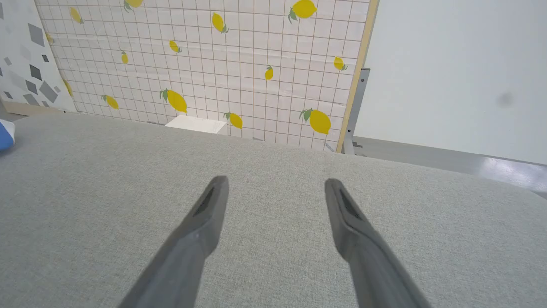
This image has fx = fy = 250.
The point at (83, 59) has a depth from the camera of 101.6 centimetres.
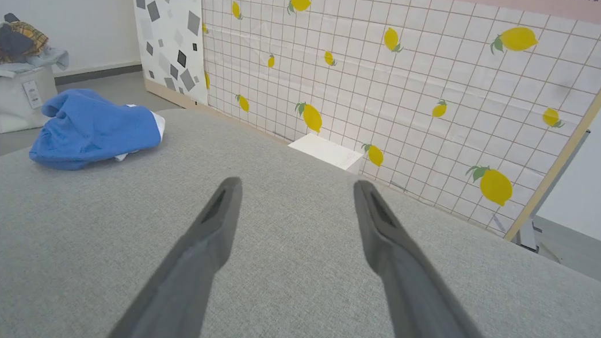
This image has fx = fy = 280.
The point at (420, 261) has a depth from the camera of 7.2 centimetres.
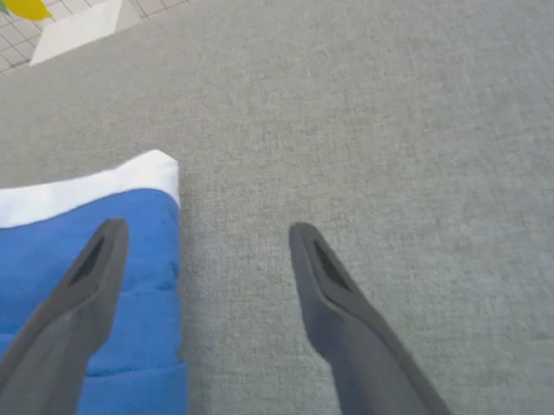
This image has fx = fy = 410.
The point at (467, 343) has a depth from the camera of 14.3 centimetres.
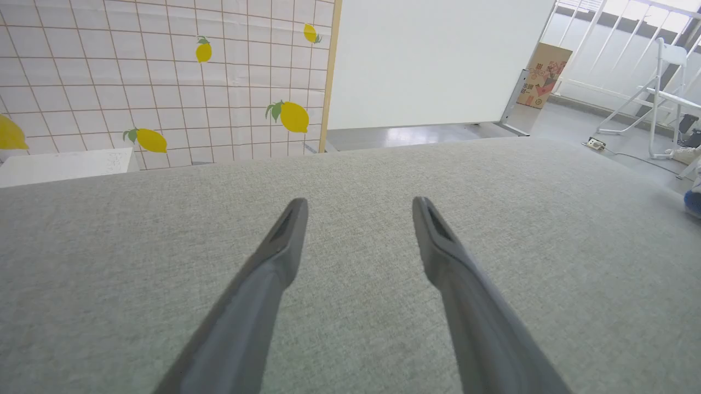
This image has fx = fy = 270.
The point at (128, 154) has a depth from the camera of 57.9 centimetres.
